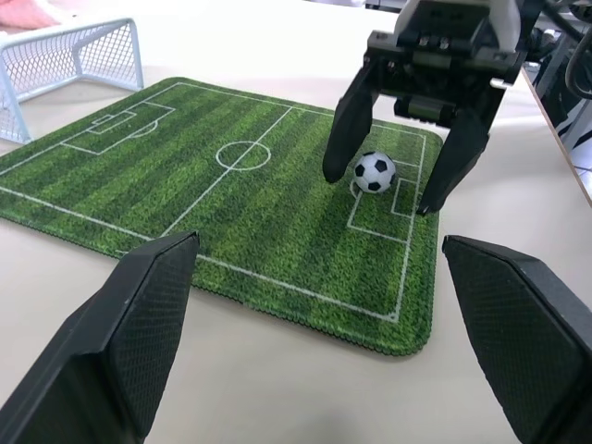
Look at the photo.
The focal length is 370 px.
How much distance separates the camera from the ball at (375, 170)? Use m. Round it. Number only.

0.20

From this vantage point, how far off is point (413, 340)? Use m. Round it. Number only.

0.13

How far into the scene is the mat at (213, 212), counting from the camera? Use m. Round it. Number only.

0.18

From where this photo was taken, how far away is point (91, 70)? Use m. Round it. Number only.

0.31

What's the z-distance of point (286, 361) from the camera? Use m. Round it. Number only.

0.13

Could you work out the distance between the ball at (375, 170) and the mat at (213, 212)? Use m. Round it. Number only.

0.09

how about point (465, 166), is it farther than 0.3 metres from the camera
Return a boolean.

false

